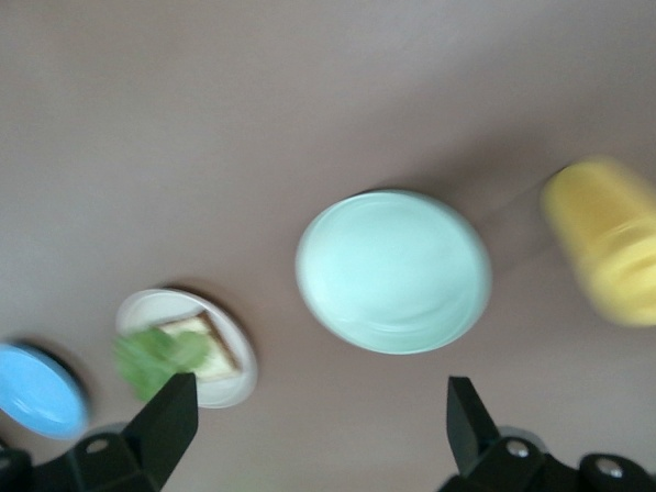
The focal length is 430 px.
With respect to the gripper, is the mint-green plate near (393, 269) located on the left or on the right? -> I'm going with right.
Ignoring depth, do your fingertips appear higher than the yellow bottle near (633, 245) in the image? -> No.
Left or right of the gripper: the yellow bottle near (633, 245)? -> Right, judging by the image.
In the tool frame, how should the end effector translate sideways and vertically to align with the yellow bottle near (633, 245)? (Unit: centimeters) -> You'd move 17.7 cm to the right and 4.0 cm up.
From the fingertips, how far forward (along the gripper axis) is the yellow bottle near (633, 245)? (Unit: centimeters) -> The yellow bottle near (633, 245) is 9.0 cm ahead.
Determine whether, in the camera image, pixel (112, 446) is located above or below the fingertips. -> Pixel (112, 446) appears below the fingertips in the camera image.
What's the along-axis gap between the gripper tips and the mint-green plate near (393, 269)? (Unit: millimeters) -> Approx. 309 mm.
